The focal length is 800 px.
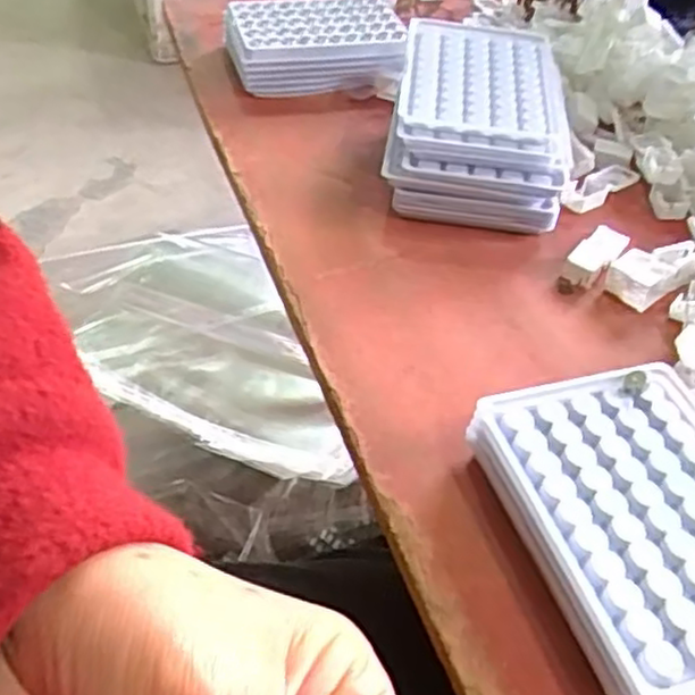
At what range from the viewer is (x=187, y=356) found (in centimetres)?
86.2

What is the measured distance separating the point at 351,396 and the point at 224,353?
0.513 metres

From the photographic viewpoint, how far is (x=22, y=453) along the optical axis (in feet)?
0.627

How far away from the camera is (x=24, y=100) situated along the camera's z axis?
1.480m

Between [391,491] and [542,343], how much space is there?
127mm

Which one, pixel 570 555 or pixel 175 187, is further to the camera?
pixel 175 187

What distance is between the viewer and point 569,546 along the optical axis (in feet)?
0.938

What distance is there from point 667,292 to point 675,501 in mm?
158

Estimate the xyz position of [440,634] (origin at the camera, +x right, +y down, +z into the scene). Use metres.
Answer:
(0.033, 0.103, 0.288)

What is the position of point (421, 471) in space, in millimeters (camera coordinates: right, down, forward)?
(31, 52, 335)

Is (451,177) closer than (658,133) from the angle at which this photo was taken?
Yes

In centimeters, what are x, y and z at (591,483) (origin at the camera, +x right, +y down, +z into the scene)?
(9.4, 5.2, 30.7)

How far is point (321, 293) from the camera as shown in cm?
41.2

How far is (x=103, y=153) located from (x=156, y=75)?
290 mm

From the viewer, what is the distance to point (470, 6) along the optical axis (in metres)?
0.707

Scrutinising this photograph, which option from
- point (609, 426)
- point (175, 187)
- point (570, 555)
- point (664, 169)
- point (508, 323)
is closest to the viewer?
point (570, 555)

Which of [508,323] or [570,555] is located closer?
[570,555]

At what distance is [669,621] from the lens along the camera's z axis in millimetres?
270

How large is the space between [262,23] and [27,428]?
17.84 inches

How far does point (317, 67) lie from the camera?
550mm

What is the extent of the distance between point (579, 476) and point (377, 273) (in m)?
0.166

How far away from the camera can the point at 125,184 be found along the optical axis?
4.528 ft

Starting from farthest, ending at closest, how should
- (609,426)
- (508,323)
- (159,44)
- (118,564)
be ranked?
(159,44) → (508,323) → (609,426) → (118,564)
